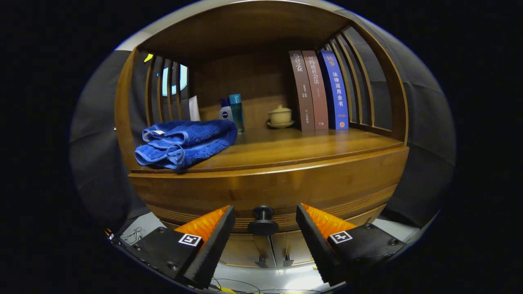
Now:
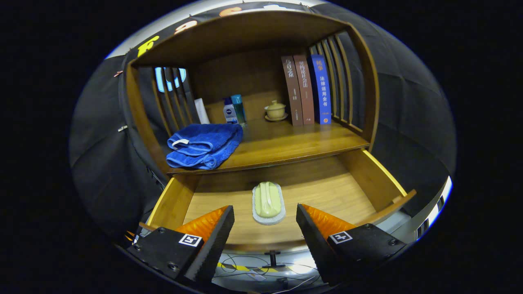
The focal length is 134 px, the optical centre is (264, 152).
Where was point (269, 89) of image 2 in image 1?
[275, 93]
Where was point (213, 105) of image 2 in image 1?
[209, 109]
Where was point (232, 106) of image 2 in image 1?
[229, 108]
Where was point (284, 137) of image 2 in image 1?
[290, 140]
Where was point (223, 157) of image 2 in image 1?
[199, 155]
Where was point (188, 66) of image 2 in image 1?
[190, 63]
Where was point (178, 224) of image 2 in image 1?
hidden
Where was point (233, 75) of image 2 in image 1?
[236, 76]
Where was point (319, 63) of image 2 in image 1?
[330, 58]
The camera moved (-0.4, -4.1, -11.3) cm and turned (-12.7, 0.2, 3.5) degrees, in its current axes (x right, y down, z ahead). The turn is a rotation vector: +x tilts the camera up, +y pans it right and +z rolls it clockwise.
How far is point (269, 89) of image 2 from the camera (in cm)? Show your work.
Match in image 1: (275, 93)
Lens distortion: too large to triangulate
Depth by eye ≈ 48.3 cm
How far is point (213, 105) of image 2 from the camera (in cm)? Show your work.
Match in image 1: (209, 109)
Lens distortion: too large to triangulate
Depth by eye ≈ 51.8 cm
